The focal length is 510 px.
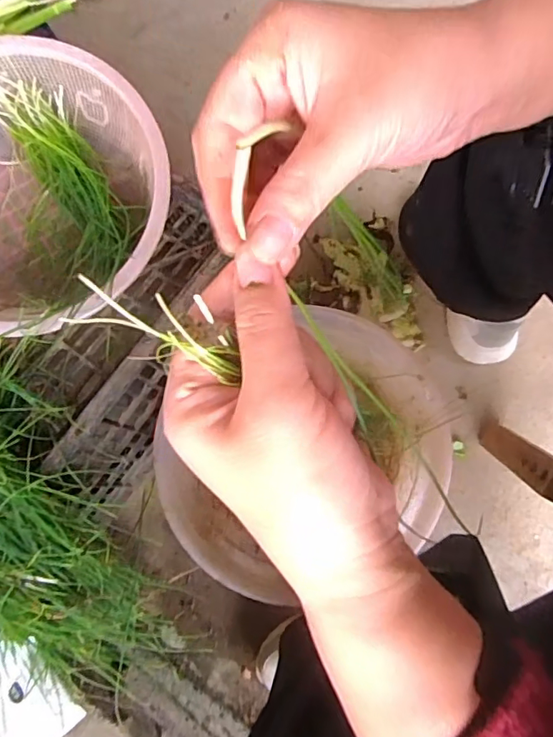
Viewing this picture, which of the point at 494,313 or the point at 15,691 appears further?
the point at 494,313

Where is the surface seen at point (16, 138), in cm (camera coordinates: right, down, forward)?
(-27.4, -24.4, 56.1)

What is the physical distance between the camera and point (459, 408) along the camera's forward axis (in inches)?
27.72

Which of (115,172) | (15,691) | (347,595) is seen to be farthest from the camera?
(115,172)

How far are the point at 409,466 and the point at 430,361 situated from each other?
0.522ft

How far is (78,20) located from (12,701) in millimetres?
1020

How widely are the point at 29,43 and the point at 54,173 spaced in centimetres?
11.9

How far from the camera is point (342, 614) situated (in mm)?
172

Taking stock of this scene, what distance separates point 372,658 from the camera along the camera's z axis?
0.17m

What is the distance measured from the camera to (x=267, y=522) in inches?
7.19

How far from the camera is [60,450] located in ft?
1.66

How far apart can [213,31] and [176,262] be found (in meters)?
0.58

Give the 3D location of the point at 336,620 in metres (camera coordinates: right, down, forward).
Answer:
(0.021, 0.084, 0.173)

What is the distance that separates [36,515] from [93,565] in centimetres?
6.8

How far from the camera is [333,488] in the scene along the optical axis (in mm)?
169

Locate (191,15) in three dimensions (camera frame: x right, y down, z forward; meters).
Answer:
(-0.147, -0.631, 0.921)

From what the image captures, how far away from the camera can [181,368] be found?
19.6 centimetres

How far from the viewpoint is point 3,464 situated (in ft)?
1.51

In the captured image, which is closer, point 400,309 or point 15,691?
point 15,691

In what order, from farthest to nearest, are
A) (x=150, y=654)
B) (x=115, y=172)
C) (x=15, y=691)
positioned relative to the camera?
(x=150, y=654)
(x=115, y=172)
(x=15, y=691)

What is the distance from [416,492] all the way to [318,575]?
0.50 m

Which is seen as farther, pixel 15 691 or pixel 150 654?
pixel 150 654

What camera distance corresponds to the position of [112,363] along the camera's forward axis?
1.813 ft
